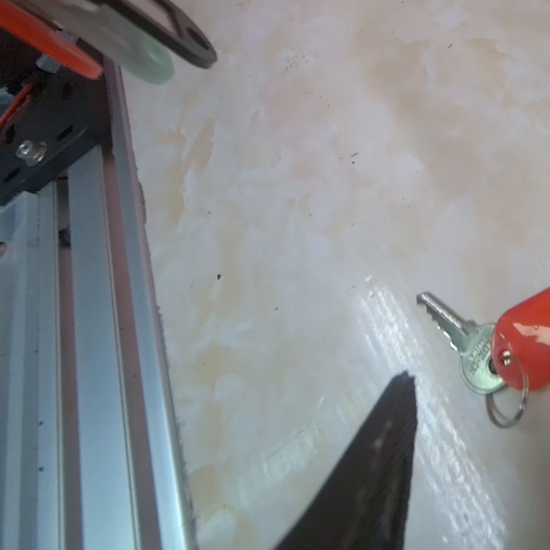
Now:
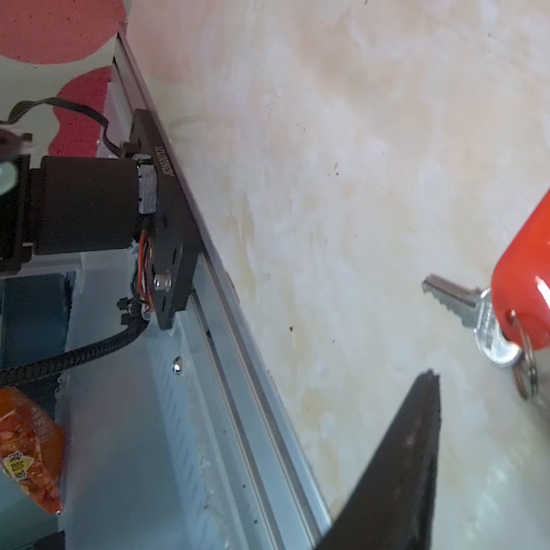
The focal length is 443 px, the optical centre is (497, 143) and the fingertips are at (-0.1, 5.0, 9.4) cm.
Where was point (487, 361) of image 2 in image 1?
[466, 383]
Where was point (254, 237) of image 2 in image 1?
[206, 168]
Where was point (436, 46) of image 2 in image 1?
[507, 120]
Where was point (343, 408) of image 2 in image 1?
[259, 377]
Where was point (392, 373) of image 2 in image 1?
[343, 362]
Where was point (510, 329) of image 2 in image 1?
[499, 365]
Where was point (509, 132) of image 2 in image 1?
[549, 216]
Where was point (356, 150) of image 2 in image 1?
[384, 154]
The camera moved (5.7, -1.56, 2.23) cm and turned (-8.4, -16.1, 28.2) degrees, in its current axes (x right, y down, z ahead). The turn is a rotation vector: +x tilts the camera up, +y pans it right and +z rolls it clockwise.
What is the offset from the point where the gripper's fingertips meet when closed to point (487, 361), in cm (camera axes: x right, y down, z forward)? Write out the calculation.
Same point in image 1: (466, 383)
Lens distortion: small
Corrected for the turn = (466, 383) rotated by (8.4, 16.1, -28.2) degrees = (687, 274)
Shift in x = 687 - 487 = 200 px
Pixels from centre = 687 - 497 = 190 px
Depth = (focal length * move right - pixels from centre * move ahead) / shift = (443 * 5.7 - 190 * 2.23) / 200 = (2525.1 - 423.7) / 200 = 2101.4 / 200 = 10.5 cm
Right of the camera: about -0.2 cm
Down from the camera: about 4.9 cm
From the fingertips = (right, down, depth) - fingertips = (-0.2, 4.9, 10.5) - (-0.1, 5.0, 9.4) = (-0.1, -0.1, 1.1) cm
Between the fingers? maybe
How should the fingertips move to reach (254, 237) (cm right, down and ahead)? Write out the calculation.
Same point in image 1: (206, 168)
Lens distortion: small
Corrected for the turn = (206, 168) rotated by (8.4, 16.1, -28.2) degrees = (383, 195)
Shift in x = 383 - 254 = 129 px
Pixels from centre = 383 - 497 = -114 px
Depth = (focal length * move right - pixels from centre * move ahead) / shift = (443 * 5.7 - (-114) * 2.23) / 129 = (2525.1 - (-254.22)) / 129 = 2779.32 / 129 = 21.5 cm
Right of the camera: about -11.8 cm
Down from the camera: about 4.3 cm
From the fingertips = (right, down, depth) - fingertips = (-11.8, 4.3, 21.5) - (-0.1, 5.0, 9.4) = (-11.7, -0.7, 12.1) cm
Between the fingers? no
